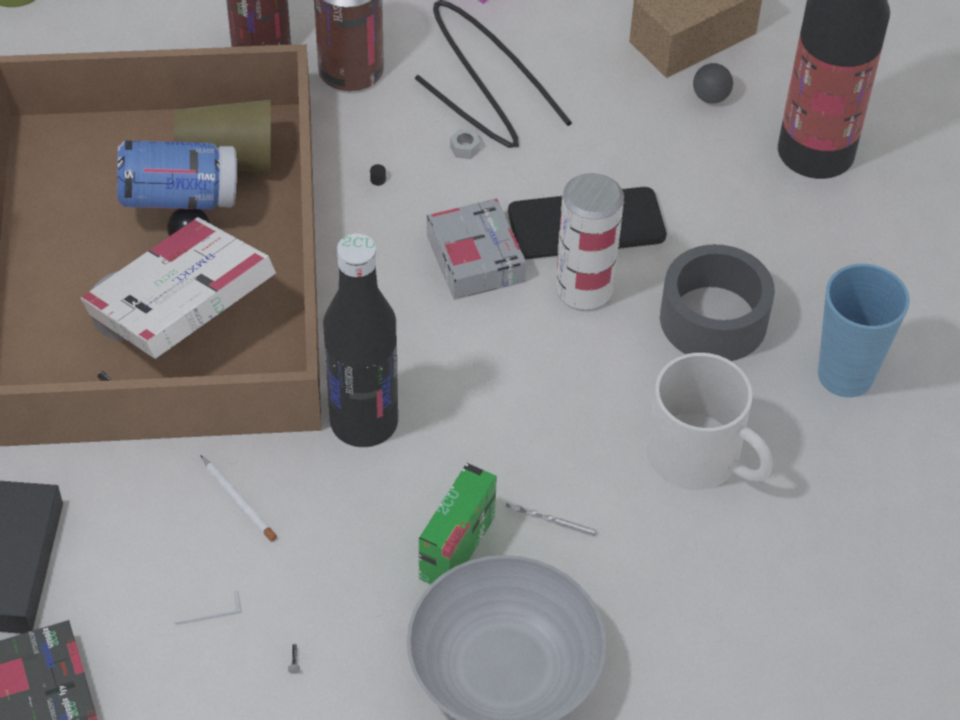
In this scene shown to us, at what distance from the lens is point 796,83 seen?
186.7 cm

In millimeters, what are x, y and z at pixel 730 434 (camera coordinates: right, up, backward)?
(207, -62, -1660)

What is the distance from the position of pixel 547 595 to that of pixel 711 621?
0.137 m

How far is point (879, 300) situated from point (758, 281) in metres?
0.114

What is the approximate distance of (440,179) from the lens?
192.4cm

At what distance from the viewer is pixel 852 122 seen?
1879 mm

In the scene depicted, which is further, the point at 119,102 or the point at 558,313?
the point at 119,102

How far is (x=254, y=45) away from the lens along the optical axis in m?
1.979

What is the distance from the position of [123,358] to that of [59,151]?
263 mm

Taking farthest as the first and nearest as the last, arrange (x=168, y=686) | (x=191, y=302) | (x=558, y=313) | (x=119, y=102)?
(x=119, y=102) → (x=558, y=313) → (x=191, y=302) → (x=168, y=686)

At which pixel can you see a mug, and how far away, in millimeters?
[702, 404], 1747 millimeters

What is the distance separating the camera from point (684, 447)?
5.479ft

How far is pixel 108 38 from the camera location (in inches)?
79.92

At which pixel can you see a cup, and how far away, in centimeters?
(854, 343), 170.5 centimeters

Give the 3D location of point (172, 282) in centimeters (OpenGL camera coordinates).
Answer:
(-26.8, 6.7, -175.0)

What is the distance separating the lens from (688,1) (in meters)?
1.994

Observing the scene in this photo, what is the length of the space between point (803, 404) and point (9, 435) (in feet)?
2.264

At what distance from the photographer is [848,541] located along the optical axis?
168.8 centimetres
